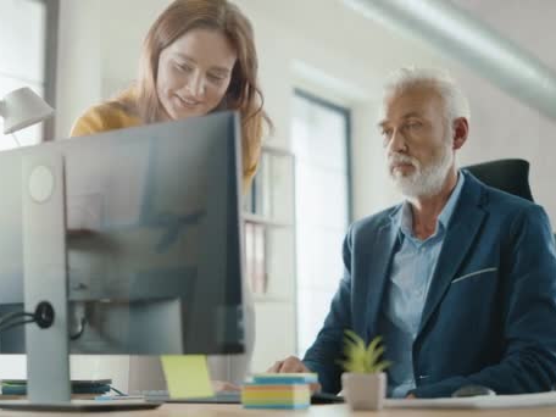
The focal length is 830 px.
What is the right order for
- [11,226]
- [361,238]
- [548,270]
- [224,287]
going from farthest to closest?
[361,238] → [548,270] → [11,226] → [224,287]

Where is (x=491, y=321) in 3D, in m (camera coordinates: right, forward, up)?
(0.48, 1.88, -0.26)

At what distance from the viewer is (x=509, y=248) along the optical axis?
1.89 meters

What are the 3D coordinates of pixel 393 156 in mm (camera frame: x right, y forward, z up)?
(299, 2156, 135)

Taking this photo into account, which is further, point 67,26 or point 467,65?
point 467,65

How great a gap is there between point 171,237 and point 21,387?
618mm

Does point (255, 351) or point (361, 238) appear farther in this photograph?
point (255, 351)

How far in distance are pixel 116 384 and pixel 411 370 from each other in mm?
1520

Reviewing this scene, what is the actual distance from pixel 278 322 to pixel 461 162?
2491mm

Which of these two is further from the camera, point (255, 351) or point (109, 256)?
point (255, 351)

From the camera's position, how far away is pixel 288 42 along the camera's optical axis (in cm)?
539

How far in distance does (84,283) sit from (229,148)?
0.32m

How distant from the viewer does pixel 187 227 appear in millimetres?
1163

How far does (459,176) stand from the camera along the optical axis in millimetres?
2156

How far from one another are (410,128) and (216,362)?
771 mm

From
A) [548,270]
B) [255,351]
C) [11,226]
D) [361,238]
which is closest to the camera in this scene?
[11,226]

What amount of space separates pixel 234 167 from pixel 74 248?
314mm

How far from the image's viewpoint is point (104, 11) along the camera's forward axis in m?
4.11

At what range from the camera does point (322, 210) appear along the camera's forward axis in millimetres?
6111

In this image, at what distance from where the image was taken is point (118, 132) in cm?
124

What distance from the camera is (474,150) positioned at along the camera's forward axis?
667cm

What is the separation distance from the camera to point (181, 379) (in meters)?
1.23

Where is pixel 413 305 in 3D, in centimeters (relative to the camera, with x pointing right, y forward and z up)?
(33, 204, -24)
